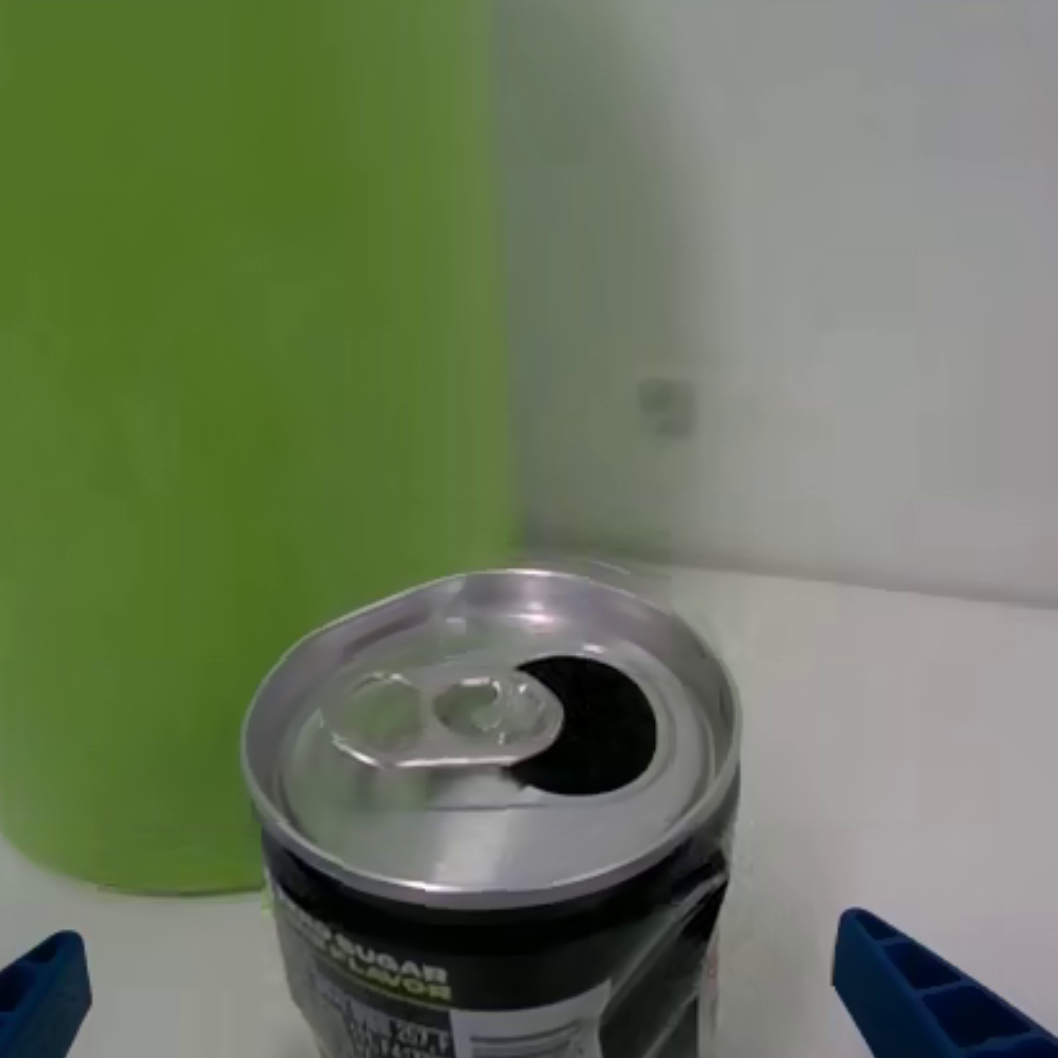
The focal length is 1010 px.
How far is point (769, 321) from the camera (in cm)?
26.9
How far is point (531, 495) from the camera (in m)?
0.33
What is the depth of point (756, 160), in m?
0.25
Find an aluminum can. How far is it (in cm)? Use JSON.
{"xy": [498, 969], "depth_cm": 9.1}
